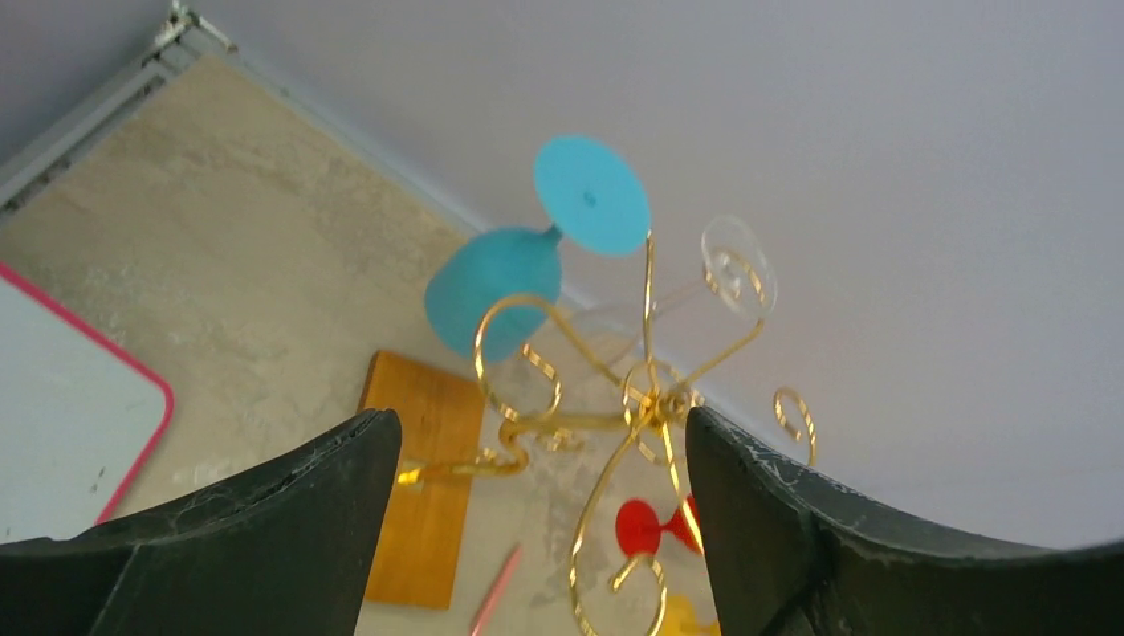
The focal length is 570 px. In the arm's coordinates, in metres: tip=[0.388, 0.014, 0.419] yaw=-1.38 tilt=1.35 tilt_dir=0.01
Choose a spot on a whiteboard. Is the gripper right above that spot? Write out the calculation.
Whiteboard: pixel (84, 398)
Where the gripper would land: (230, 538)
Offset right in the picture ≈ -0.110 m
Offset up in the picture ≈ 0.066 m
Picture right, in the arm's axes = (cos(yaw), sin(yaw)) = (cos(-1.38), sin(-1.38)) = (0.190, -0.982)
Picture up, in the arm's axes = (-sin(yaw), cos(yaw)) = (0.982, 0.190)
Move = offset right × picture right + offset up × picture up = -0.110 × (0.190, -0.982) + 0.066 × (0.982, 0.190) = (0.044, 0.121) m
Goal = tip + move = (0.388, 0.014) + (0.044, 0.121) = (0.432, 0.135) m
Distance to move = √(0.044² + 0.121²) = 0.129 m
Lined up (within 0.02 m)? 0.129 ≥ 0.02, so no
